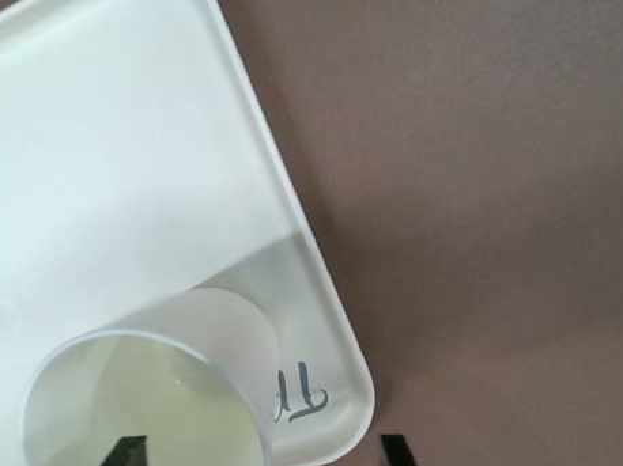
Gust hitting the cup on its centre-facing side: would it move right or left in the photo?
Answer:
left
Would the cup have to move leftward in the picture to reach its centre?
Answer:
no
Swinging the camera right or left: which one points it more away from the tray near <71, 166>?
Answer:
right
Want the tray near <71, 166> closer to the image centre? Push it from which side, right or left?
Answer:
left
